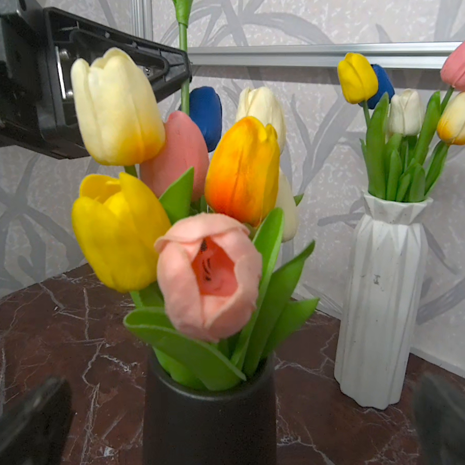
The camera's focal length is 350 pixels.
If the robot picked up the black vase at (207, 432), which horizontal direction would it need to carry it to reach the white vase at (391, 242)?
right
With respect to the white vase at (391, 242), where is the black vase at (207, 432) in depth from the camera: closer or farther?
closer
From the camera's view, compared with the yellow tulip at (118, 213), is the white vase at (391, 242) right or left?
right
